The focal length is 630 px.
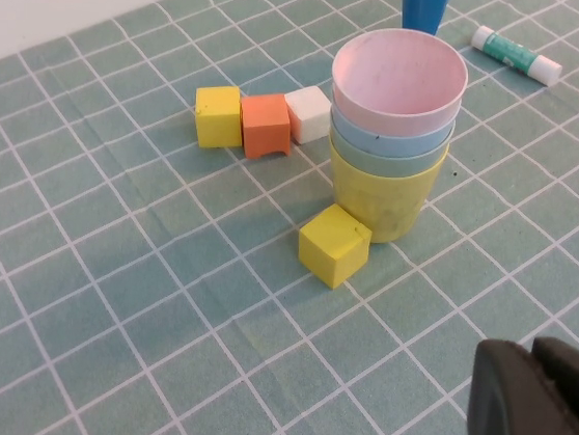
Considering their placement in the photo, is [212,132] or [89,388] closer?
[89,388]

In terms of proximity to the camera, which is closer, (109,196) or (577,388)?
(577,388)

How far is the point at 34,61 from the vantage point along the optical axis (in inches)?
24.21

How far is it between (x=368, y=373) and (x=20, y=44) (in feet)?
1.546

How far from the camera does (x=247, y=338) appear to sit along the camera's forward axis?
42.0 cm

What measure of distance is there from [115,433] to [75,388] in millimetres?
42

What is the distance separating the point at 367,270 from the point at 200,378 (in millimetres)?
140

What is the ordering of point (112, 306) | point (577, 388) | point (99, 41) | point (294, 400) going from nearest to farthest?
point (577, 388) → point (294, 400) → point (112, 306) → point (99, 41)

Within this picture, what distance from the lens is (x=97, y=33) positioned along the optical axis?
0.645 meters

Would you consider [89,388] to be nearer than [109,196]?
Yes

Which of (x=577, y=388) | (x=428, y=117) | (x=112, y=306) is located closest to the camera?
(x=577, y=388)

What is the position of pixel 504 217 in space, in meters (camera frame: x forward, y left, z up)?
(0.487, -0.164, 0.000)

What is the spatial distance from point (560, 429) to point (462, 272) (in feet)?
1.252

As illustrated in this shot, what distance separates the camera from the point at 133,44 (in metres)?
0.635

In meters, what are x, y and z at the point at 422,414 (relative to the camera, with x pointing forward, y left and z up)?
(0.388, -0.082, -0.121)

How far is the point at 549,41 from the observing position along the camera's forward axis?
2.071 feet

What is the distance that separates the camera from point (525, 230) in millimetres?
478

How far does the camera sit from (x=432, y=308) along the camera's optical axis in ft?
1.426

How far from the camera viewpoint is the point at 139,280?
0.450 meters

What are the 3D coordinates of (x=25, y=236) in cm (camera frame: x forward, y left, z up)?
(47.7, 19.9, -1.4)

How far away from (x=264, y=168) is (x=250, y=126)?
0.131 ft

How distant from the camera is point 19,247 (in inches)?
18.52

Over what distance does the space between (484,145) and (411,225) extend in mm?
123
